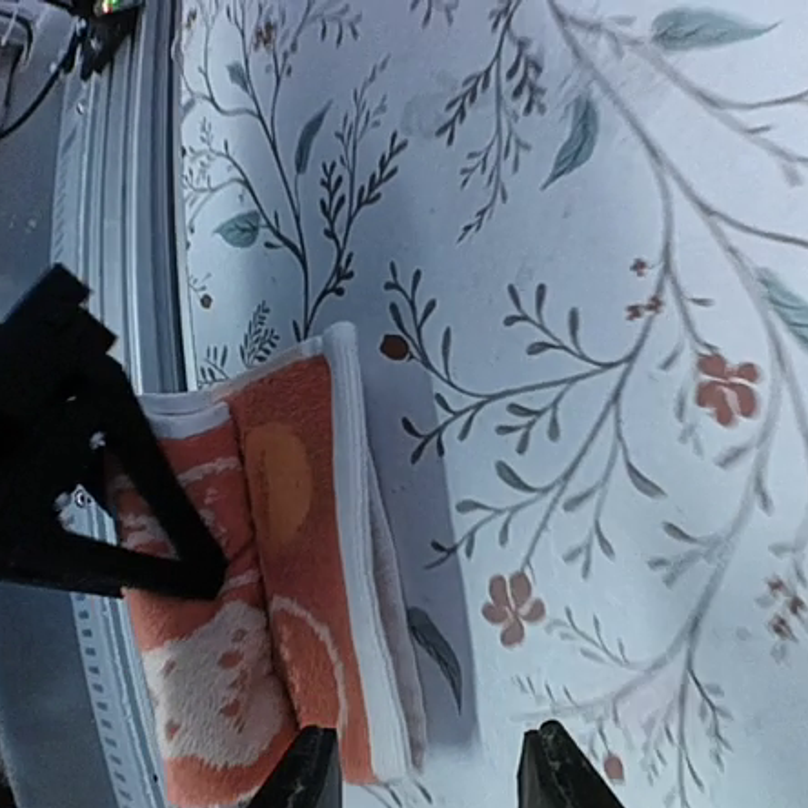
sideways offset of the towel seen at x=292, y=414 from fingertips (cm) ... 3.8 left
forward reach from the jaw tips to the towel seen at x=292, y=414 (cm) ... 9.9
